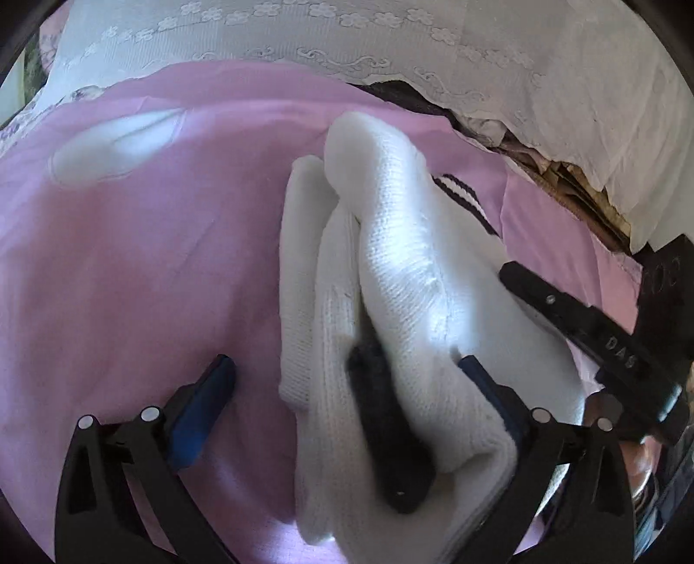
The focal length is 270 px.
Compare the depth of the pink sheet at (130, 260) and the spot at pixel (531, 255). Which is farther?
The spot at pixel (531, 255)

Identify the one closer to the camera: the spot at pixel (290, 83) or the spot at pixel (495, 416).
The spot at pixel (495, 416)

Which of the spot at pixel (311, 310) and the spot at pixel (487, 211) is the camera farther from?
The spot at pixel (487, 211)

